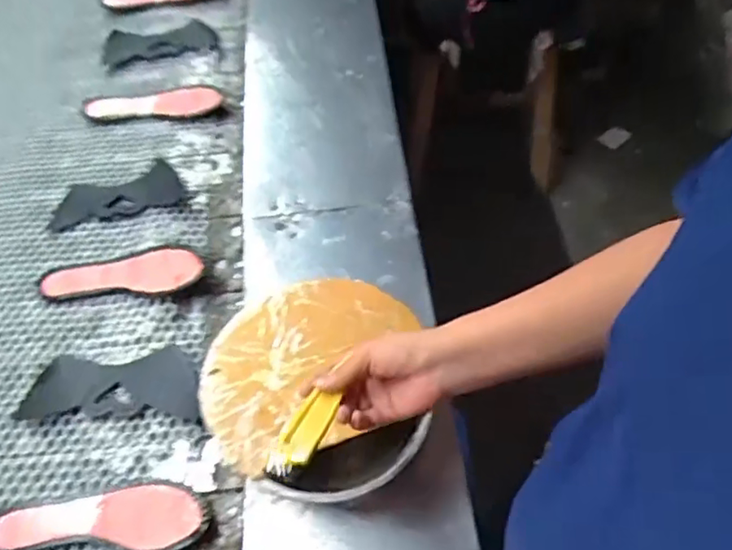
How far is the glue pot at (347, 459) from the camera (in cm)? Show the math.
Endpoints: (200, 413), (431, 414)
Actual size ≈ 25.6 cm
Apparent size = √((431 - 200)² + (414 - 413)²) = 231 px
Focal length ≈ 600 px
Depth = focal length · actual size / apparent size = 600 · 25.6 / 231 = 66.5 cm
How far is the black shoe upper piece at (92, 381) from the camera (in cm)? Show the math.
Endpoints: (14, 413), (199, 415)
Actual size ≈ 22.8 cm
Apparent size = √((199 - 14)² + (415 - 413)²) = 185 px
Depth = focal length · actual size / apparent size = 600 · 22.8 / 185 = 73.9 cm
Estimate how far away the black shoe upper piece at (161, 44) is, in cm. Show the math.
Endpoints: (102, 55), (216, 32)
Actual size ≈ 21.9 cm
Apparent size = √((216 - 102)² + (55 - 32)²) = 116 px
Depth = focal length · actual size / apparent size = 600 · 21.9 / 116 = 113.3 cm
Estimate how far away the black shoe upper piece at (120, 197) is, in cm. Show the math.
Endpoints: (47, 227), (188, 196)
Actual size ≈ 21.8 cm
Apparent size = √((188 - 47)² + (227 - 196)²) = 144 px
Depth = focal length · actual size / apparent size = 600 · 21.8 / 144 = 90.8 cm
